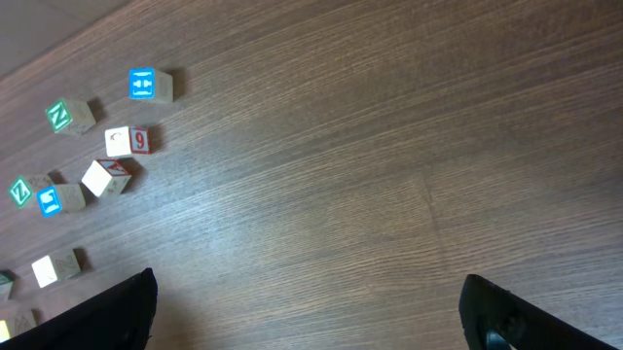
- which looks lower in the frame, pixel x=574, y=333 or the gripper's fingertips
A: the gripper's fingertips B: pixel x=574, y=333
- B: pixel x=574, y=333
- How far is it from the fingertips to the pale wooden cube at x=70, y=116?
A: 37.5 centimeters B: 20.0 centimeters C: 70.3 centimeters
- A: 37.5 centimeters
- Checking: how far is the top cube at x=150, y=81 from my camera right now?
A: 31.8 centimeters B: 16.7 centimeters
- A: 31.8 centimeters
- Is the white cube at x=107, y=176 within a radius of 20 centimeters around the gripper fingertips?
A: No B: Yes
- A: No
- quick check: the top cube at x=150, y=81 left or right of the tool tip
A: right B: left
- B: left
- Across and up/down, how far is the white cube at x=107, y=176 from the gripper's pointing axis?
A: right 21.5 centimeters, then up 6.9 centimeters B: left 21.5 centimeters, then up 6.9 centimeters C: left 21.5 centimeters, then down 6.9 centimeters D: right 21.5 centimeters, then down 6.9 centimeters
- C: left 21.5 centimeters, then down 6.9 centimeters
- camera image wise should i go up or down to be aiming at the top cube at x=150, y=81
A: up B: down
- A: up
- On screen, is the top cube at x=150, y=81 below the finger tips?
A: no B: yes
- A: no
